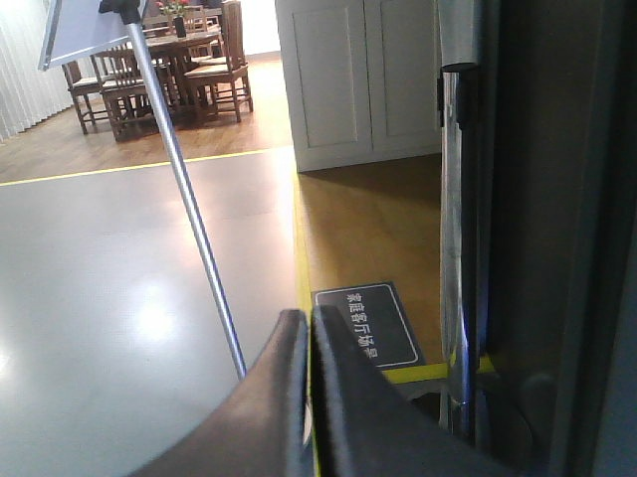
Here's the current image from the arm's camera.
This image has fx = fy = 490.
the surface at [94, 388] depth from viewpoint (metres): 1.537
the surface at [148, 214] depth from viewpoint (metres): 2.831
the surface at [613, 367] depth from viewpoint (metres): 0.313
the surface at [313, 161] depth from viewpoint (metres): 3.114
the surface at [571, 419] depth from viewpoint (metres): 0.367
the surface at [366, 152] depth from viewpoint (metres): 3.110
